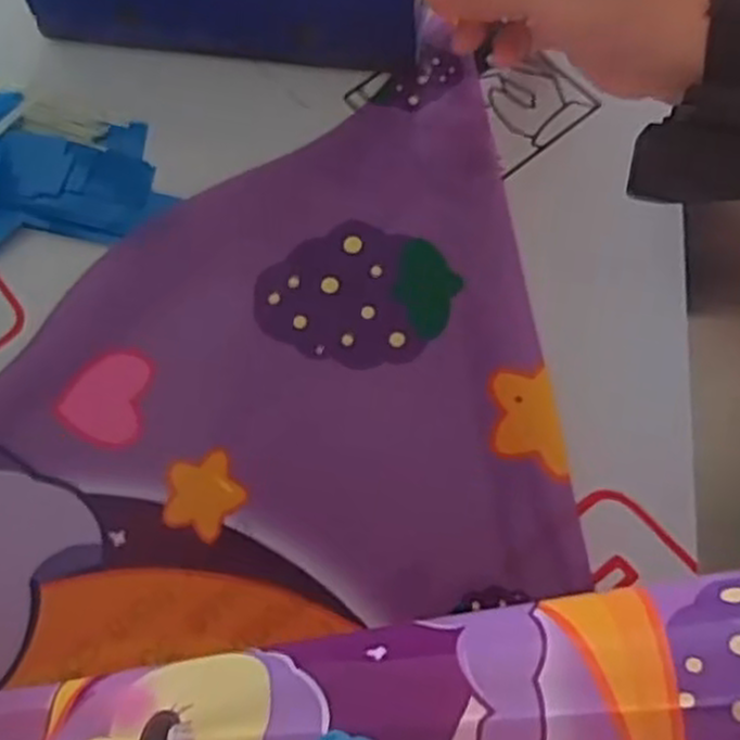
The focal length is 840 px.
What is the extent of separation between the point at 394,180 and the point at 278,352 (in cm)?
10.2

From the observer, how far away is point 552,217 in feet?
1.322

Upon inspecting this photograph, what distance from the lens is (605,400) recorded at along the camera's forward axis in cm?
37.4

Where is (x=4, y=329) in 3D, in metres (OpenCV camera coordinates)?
(-0.174, -0.020, 0.395)

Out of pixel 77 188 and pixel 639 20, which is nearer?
pixel 639 20

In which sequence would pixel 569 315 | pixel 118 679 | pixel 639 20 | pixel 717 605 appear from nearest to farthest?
pixel 717 605 → pixel 118 679 → pixel 639 20 → pixel 569 315

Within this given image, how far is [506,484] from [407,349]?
0.074 m

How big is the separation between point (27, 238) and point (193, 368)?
11.0 cm

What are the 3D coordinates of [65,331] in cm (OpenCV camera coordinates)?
(-14.4, -1.8, 39.4)

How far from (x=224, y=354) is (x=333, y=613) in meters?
0.126

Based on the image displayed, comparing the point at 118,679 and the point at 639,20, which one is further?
the point at 639,20

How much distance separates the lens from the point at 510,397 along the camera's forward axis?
37.7cm

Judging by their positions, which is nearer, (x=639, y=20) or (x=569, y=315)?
(x=639, y=20)

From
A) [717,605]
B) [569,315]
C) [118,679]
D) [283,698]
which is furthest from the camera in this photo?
[569,315]

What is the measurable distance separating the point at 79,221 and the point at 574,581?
0.926ft

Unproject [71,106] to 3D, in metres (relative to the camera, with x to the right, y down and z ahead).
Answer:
(-0.156, -0.138, 0.430)

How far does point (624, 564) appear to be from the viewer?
353 millimetres

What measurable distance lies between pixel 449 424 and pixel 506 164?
0.135 meters

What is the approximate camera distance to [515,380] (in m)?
0.379

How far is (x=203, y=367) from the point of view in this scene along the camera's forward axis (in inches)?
15.28

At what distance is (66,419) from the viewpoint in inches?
14.95

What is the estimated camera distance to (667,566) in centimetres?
35.2

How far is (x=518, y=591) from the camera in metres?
0.347
